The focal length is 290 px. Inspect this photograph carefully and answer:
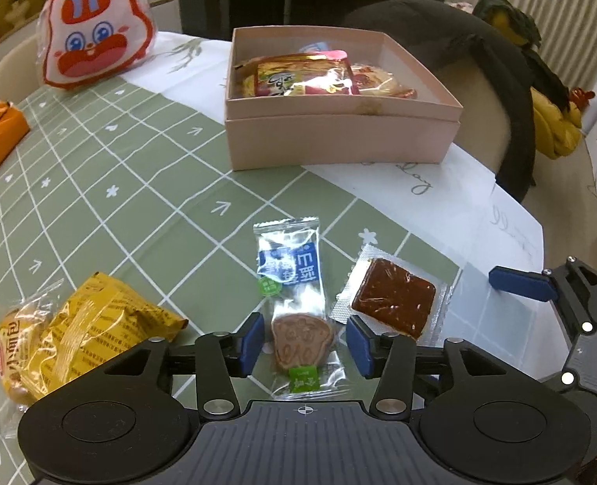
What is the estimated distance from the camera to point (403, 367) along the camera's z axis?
0.076 metres

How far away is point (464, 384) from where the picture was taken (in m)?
0.061

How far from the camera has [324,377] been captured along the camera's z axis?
0.143m

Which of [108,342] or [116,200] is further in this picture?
[116,200]

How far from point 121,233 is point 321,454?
0.211m

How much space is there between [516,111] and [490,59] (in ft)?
0.363

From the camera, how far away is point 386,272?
0.184 meters

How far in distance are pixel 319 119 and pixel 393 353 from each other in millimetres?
175

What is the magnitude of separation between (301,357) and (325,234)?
9.1 centimetres

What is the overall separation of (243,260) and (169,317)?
2.45 inches

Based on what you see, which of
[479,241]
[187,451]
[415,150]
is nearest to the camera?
[187,451]

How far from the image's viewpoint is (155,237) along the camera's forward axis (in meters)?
0.194

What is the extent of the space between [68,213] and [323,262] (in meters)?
0.228

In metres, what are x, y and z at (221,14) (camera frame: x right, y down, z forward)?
(-0.742, -2.163, 2.075)

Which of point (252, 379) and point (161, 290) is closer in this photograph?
point (252, 379)

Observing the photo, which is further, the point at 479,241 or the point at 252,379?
the point at 479,241

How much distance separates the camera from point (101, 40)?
11.54 inches

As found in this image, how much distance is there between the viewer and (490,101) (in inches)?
16.77

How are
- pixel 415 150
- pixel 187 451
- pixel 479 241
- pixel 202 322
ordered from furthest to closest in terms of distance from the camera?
pixel 415 150
pixel 479 241
pixel 202 322
pixel 187 451

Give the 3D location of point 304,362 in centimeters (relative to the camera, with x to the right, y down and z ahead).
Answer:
(0.3, 6.0, 13.8)

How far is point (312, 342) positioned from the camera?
142 mm

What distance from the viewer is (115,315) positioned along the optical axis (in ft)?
0.428

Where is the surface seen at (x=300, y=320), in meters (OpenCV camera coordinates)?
(0.001, 0.040, 0.148)
